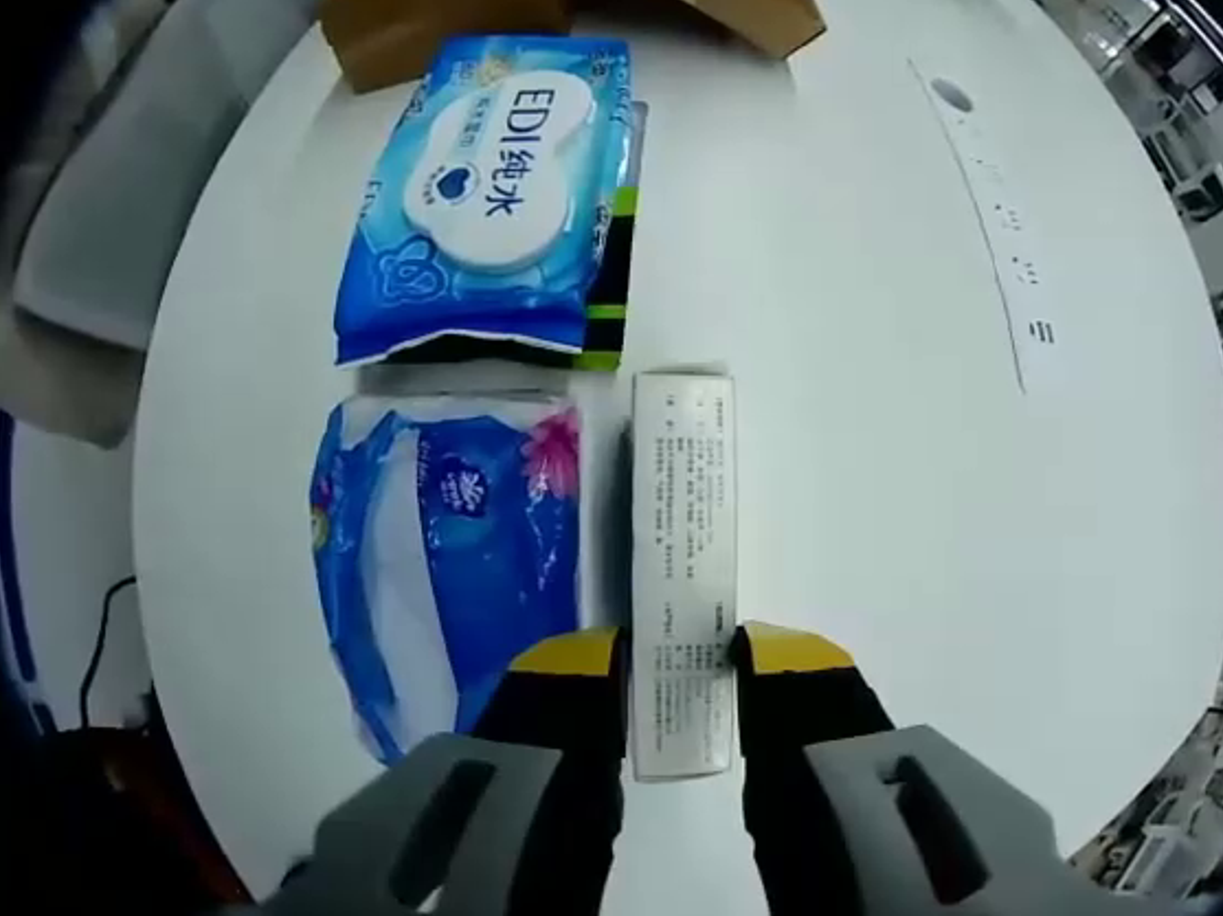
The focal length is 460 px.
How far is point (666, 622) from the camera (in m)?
0.109
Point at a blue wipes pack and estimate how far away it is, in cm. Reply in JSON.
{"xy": [499, 170], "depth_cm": 15.4}
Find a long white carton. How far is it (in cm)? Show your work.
Location: (686, 422)
Opposite edges: (633, 576), (734, 576)
Size in pixels = 734 - 633 = 101 px
True size ≈ 2.7 cm
Depth = focal length * true size / size in pixels = 460 * 2.7 / 101 = 12.3 cm
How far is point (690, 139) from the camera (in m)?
0.211
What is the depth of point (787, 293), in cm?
20.0
